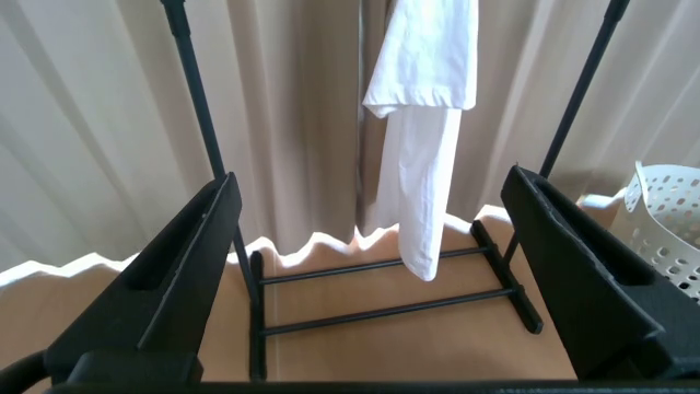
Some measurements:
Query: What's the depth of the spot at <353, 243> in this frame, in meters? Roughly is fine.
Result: 1.21 m
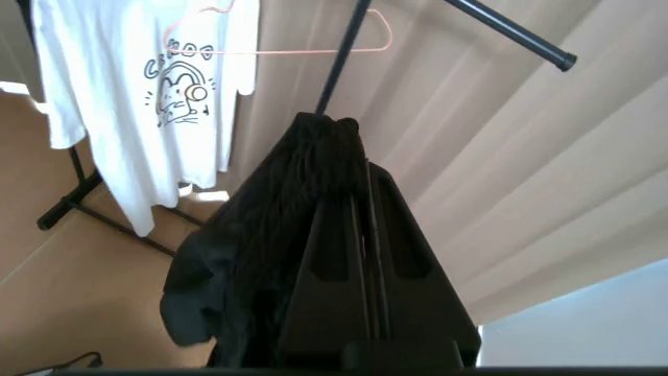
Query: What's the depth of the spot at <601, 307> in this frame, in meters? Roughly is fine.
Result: 1.00 m
